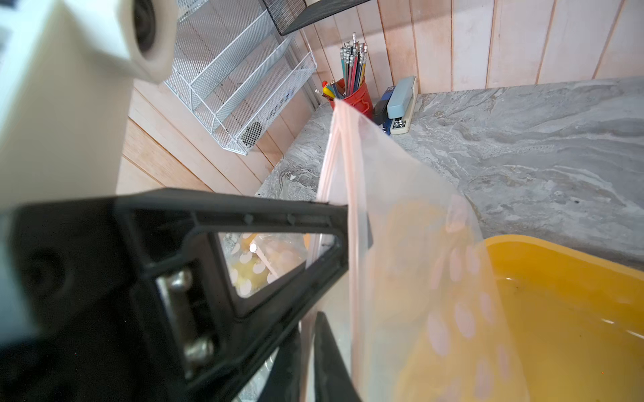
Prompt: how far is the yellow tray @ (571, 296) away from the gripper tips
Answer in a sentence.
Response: The distance separating the yellow tray @ (571, 296) from the fingertips is 32.5 centimeters.

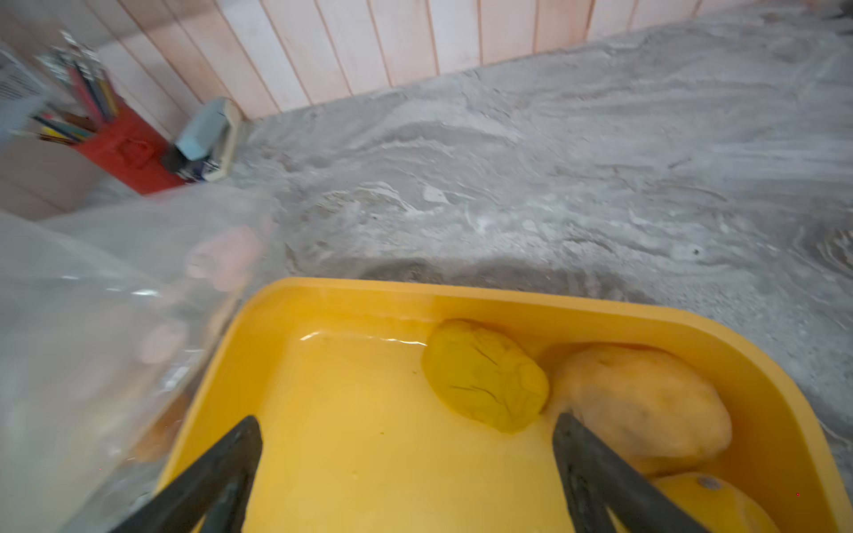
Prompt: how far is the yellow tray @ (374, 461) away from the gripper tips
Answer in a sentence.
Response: The distance separating the yellow tray @ (374, 461) from the fingertips is 17.3 centimeters.

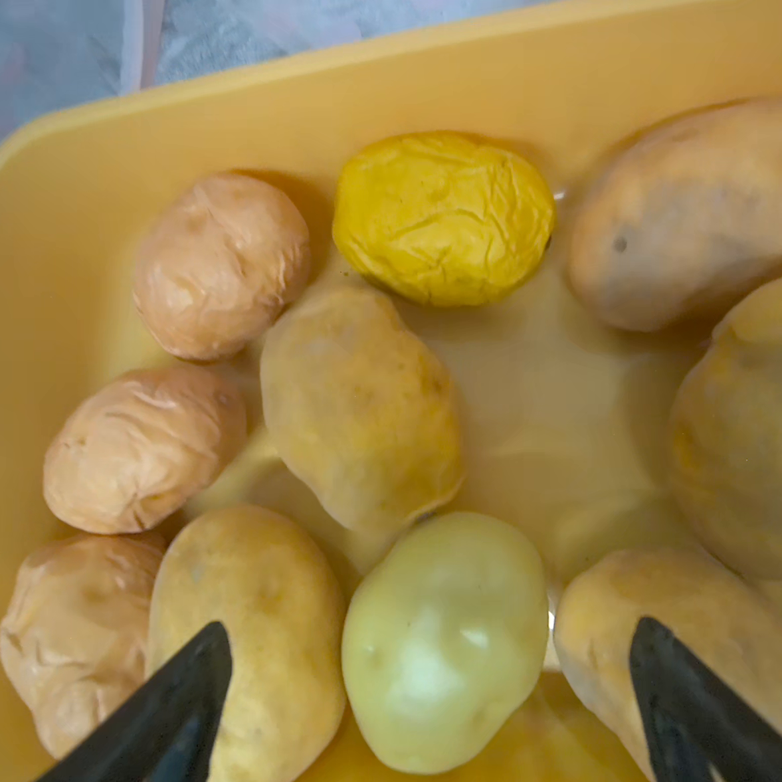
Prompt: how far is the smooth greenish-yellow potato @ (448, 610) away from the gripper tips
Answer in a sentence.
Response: The distance separating the smooth greenish-yellow potato @ (448, 610) from the fingertips is 4.8 centimeters.

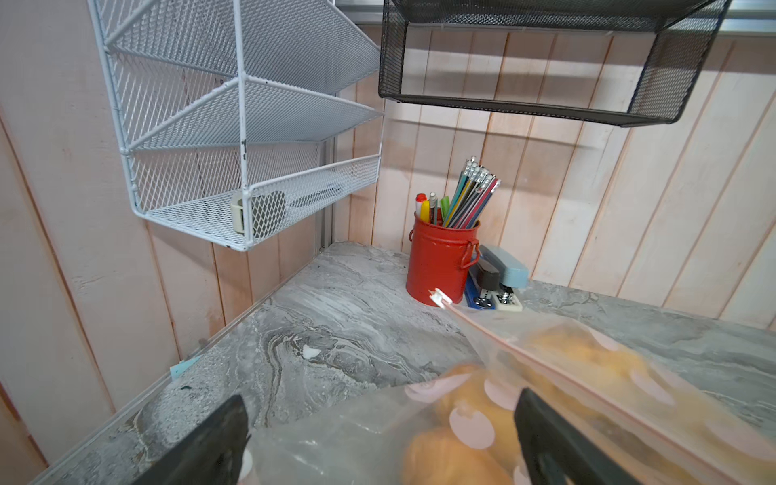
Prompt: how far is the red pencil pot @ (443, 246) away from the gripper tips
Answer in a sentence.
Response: The distance separating the red pencil pot @ (443, 246) from the fingertips is 28.3 centimeters.

